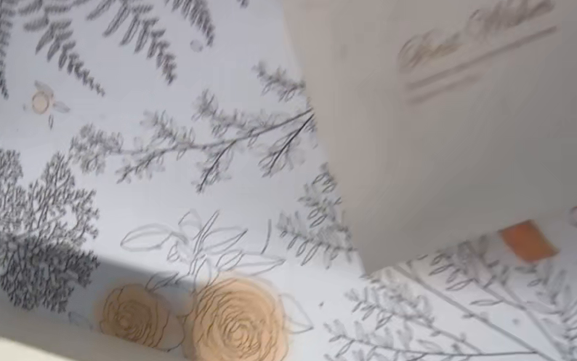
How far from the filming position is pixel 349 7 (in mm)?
162

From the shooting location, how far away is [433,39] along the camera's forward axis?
0.515ft

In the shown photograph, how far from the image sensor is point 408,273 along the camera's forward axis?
6.77 inches

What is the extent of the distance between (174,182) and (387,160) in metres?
0.082

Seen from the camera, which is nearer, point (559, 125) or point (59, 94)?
point (559, 125)

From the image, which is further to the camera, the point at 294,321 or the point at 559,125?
the point at 294,321

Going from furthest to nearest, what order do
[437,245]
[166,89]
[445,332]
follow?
[166,89] → [445,332] → [437,245]

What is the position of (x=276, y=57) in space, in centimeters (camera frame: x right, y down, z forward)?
(-0.5, -4.0, 18.5)

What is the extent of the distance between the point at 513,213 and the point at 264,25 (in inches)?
4.07

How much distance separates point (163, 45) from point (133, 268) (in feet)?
0.262

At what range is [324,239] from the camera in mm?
176

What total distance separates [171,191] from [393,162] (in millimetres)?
84

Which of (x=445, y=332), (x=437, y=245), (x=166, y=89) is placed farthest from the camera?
(x=166, y=89)

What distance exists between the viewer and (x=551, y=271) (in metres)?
0.167

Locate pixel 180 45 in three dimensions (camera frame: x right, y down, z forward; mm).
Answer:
(-41, -46, 189)

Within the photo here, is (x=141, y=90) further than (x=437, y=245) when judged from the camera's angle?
Yes

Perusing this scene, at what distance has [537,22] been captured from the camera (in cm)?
15.7

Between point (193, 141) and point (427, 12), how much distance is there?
87 millimetres

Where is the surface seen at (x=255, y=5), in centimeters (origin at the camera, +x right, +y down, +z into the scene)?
(-1.3, -5.8, 18.8)

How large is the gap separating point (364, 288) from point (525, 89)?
0.075 metres

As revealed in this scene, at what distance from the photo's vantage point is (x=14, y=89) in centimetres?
19.6

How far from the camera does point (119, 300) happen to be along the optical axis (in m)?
0.182

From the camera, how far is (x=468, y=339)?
0.167 meters
